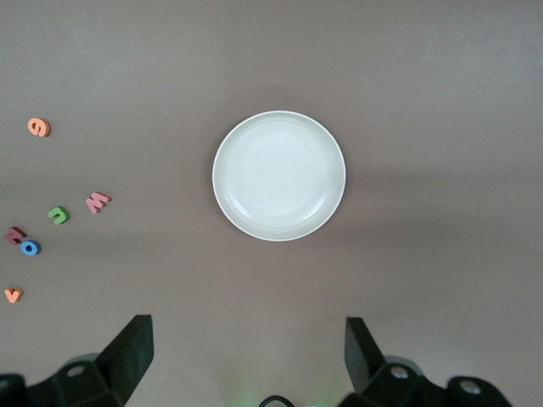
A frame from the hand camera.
Robot, how far are your fingertips from the beige plate near column 278, row 175?
Answer: roughly 35.8 centimeters
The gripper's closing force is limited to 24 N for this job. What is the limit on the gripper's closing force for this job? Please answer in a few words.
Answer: 24 N
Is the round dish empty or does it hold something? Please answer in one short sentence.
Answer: The round dish is empty.
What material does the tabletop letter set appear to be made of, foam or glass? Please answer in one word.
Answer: Foam
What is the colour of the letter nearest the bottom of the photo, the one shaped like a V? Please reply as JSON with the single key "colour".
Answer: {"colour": "orange"}
